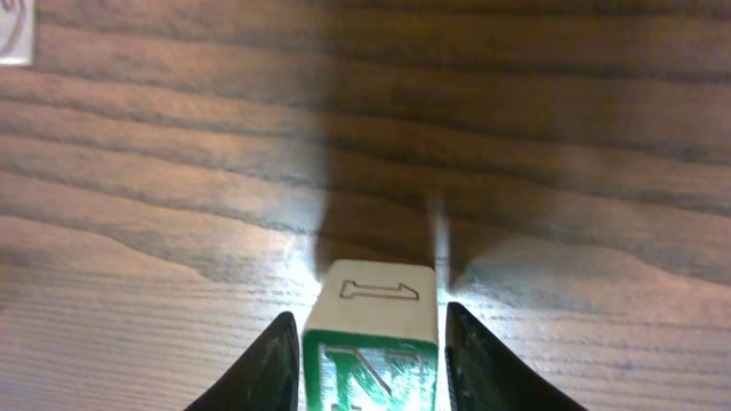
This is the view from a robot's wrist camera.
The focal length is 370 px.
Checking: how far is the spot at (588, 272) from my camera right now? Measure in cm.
9.7 cm
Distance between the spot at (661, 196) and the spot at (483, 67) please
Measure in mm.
53 mm
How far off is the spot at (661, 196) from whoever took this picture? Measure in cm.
8.8 cm
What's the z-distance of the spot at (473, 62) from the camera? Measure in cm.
8.5 cm
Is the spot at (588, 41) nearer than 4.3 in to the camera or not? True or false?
true
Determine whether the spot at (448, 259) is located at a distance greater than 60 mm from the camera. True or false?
true
